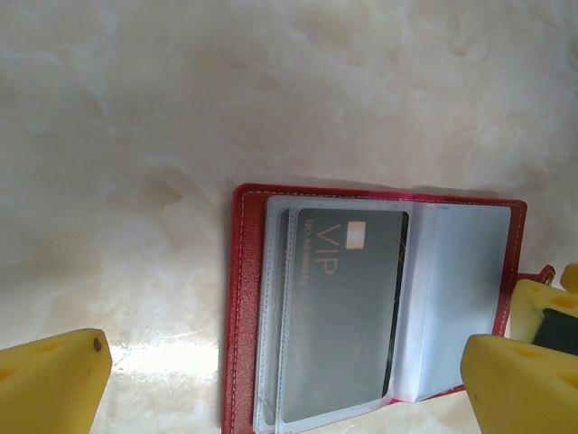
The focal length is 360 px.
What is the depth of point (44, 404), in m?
0.070
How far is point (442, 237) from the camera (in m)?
0.162
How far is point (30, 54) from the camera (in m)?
0.104
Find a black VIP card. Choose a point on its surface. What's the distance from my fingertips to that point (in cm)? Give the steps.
Where the fingertips would meet: at (286, 349), depth ≈ 9.4 cm
Black VIP card: at (346, 267), depth ≈ 14.3 cm
Ahead = object depth − fingertip depth = 14.3 − 9.4 = 4.9 cm
Right of the fingertips ≈ 2.5 cm
Down from the fingertips ≈ -1.5 cm
Straight-line distance = √(ahead² + right² + down²) = √(4.9² + 2.5² + (-1.5)²) = 5.7 cm
